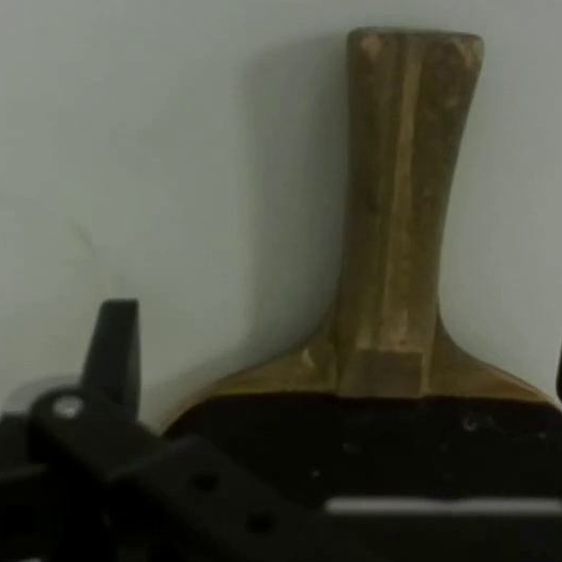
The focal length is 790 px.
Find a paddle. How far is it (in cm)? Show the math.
Pixel: (399, 438)
Endpoints: (386, 496), (408, 30)
Size in the image = sqrt((408 - 386)^2 + (496 - 30)^2) = 467 px
Actual size ≈ 12.1 cm
Depth = focal length * actual size / size in the image = 790 * 12.1 / 467 = 20.5 cm
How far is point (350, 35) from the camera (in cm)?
20.2
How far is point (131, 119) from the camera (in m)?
0.216
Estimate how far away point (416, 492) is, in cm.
20.9
